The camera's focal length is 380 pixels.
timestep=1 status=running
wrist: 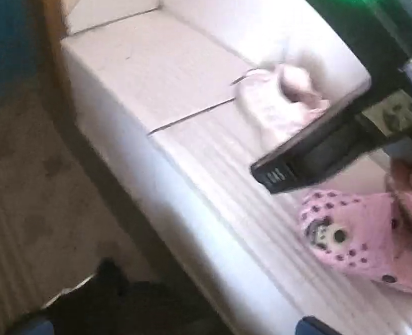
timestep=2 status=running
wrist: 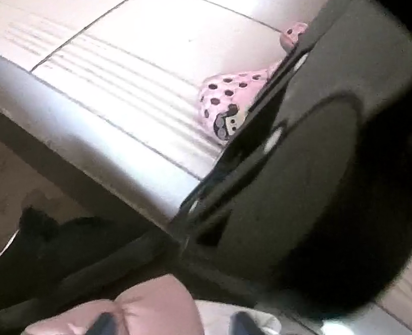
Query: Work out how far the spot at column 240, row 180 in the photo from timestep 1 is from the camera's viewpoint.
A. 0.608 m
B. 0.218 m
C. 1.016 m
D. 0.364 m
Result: D
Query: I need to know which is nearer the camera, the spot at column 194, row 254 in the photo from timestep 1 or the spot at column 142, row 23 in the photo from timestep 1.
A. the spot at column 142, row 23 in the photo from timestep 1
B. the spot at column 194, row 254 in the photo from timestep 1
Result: B
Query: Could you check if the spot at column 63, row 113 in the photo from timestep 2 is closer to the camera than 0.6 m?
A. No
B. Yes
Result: B
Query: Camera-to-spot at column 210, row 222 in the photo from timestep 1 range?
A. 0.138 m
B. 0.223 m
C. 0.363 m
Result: C
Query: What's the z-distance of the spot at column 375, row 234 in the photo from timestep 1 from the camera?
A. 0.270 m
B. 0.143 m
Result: A
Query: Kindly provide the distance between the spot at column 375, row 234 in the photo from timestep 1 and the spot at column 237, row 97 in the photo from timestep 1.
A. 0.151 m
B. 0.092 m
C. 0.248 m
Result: C
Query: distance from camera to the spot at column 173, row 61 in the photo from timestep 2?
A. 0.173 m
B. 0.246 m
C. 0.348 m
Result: C
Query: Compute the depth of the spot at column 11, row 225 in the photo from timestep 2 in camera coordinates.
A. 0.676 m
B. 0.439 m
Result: B
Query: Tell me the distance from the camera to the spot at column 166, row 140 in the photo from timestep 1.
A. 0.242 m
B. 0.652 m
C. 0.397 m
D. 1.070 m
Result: C
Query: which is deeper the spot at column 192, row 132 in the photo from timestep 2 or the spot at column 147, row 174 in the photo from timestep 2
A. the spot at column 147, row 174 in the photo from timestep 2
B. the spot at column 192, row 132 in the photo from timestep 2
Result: A
